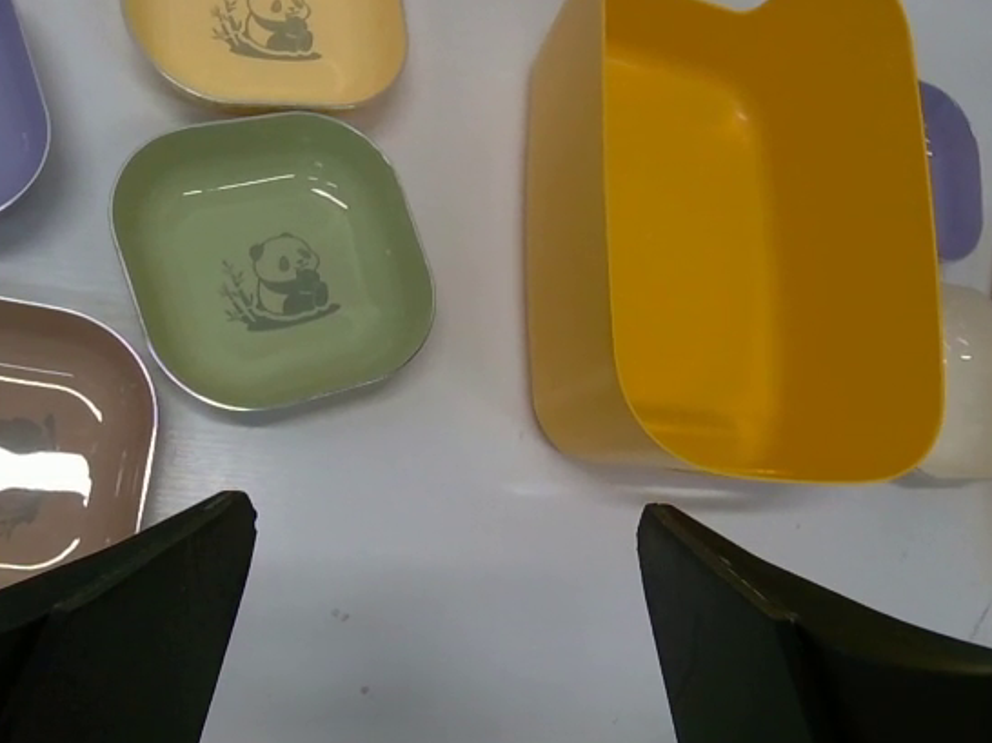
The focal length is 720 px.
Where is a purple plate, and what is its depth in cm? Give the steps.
Position in the image: (952, 151)
Edge pixels: (947, 94), (965, 257)
Size in pixels = √((965 − 947)² + (257 − 94)²) = 164 px
Actual size ≈ 13.2 cm
Distance from the camera = focal length × actual size ÷ size in pixels = 720 × 13.2 ÷ 164 = 58.0 cm
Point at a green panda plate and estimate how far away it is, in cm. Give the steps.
Position in the image: (266, 238)
Edge pixels: (229, 122), (317, 397)
Size in pixels = √((317 − 229)² + (397 − 122)²) = 289 px
Actual size ≈ 14.2 cm
Distance from the camera = focal length × actual size ÷ size in pixels = 720 × 14.2 ÷ 289 = 35.4 cm
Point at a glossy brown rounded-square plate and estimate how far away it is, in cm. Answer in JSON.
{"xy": [20, 402], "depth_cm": 32.3}
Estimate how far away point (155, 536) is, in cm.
11.4
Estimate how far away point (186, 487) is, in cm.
34.7
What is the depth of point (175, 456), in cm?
34.6
